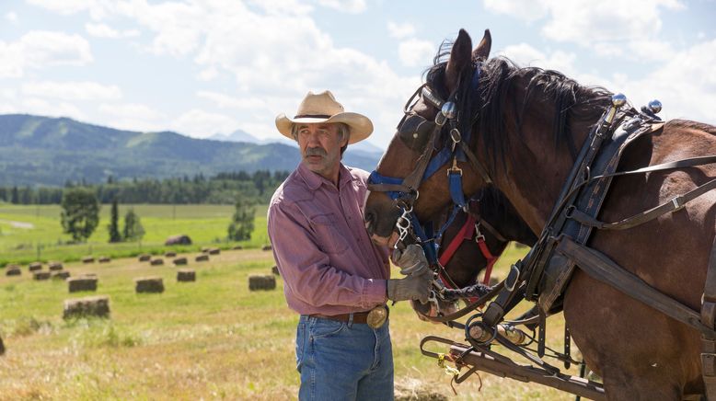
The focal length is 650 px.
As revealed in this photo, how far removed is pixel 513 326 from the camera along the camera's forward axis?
13.3 feet

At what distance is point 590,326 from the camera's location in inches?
117

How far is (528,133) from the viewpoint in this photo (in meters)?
3.39

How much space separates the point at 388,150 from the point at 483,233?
1187mm

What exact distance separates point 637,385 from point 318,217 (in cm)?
204

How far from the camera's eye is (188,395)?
7121mm

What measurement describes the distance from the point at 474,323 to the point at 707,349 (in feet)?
4.00

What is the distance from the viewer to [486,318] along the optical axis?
352 cm

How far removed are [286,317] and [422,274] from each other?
1196cm

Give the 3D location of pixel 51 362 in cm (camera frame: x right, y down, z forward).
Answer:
(-444, 235, 943)

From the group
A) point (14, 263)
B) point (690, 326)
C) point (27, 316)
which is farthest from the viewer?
point (14, 263)

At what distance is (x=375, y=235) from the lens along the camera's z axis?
3828 mm

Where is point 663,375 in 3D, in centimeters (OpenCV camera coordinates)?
(133, 77, 284)

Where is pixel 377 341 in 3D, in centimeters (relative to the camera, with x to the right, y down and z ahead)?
(13, 91, 417)

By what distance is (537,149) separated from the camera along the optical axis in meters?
3.36

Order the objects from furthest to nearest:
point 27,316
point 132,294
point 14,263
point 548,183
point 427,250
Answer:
point 14,263 → point 132,294 → point 27,316 → point 427,250 → point 548,183

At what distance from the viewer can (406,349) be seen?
10.0 meters

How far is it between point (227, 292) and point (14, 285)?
13.2 m

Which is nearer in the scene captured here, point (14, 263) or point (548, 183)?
point (548, 183)

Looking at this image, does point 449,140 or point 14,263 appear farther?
point 14,263

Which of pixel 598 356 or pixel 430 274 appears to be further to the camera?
pixel 430 274

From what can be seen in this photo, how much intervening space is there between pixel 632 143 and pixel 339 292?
182 cm

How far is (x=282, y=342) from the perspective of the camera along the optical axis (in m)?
11.2
